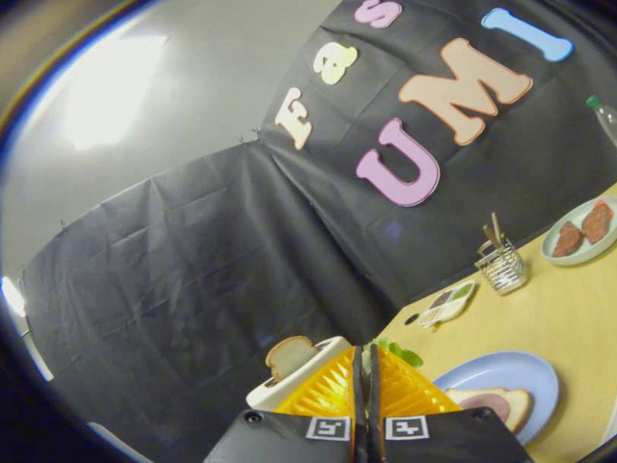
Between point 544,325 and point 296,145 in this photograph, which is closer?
point 544,325

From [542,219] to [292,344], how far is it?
0.75 m

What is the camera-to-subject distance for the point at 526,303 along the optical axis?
0.28 metres

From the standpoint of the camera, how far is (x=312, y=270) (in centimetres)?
105.1

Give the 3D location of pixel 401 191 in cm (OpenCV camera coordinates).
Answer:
(33.0, -17.4, 85.1)

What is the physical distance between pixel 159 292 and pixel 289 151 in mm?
989

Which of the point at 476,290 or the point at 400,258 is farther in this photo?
the point at 400,258

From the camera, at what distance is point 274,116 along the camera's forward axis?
127.0cm

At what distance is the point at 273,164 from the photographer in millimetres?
1345

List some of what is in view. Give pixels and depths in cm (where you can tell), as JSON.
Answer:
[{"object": "wooden table", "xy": [608, 311]}, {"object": "white toaster", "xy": [326, 349], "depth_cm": 34.7}, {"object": "small sauce dish", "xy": [447, 303], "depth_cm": 54.0}, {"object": "blue plate", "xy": [524, 372], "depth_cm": 14.9}, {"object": "wire utensil holder", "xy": [501, 264]}]

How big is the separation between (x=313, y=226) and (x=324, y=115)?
22.84 inches

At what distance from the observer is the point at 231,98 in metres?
1.33

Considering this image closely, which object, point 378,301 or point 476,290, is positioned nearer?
point 476,290

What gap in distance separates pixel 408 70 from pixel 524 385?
96.8 cm

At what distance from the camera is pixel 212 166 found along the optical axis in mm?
1284

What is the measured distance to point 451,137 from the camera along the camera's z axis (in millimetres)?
629

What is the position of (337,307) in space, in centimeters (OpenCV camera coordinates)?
(11.1, 35.8, 97.9)

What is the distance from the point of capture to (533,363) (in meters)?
0.14
